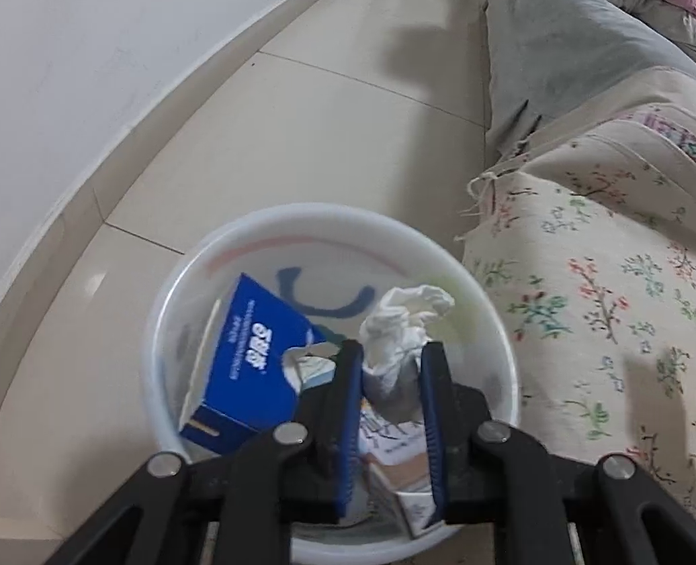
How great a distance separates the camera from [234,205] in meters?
0.61

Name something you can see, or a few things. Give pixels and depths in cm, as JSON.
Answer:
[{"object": "crumpled tissue", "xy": [403, 327], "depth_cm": 12.6}, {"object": "white bin", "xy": [336, 549], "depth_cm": 14.2}]

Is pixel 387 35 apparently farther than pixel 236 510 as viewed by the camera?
Yes

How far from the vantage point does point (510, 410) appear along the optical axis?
0.19 metres

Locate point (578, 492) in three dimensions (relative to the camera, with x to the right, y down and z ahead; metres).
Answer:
(0.041, 0.040, 0.061)

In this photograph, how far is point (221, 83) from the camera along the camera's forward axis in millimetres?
755

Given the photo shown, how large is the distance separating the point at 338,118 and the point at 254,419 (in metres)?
0.73

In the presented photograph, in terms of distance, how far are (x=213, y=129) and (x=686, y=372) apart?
760mm

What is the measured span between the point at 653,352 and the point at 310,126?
27.41 inches

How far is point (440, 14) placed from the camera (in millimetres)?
1313

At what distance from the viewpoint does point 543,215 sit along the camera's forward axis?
257 millimetres

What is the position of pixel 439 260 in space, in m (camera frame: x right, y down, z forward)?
(0.052, -0.013, 0.235)

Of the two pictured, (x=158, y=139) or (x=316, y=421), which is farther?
(x=158, y=139)

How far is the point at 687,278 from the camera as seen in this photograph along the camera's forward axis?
0.27 m

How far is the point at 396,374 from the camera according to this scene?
0.393 ft

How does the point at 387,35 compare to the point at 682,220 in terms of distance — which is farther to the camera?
the point at 387,35

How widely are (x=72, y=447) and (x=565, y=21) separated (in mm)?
913

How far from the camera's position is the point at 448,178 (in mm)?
764
